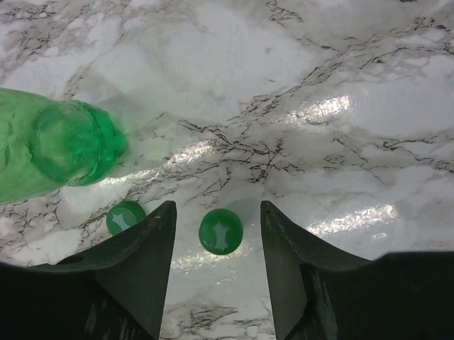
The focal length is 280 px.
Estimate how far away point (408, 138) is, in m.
0.18
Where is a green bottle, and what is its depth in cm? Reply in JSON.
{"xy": [57, 144], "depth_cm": 14.5}
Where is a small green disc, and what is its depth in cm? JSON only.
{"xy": [221, 227], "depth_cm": 18.4}
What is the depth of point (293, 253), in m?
0.08
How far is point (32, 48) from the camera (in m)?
0.22
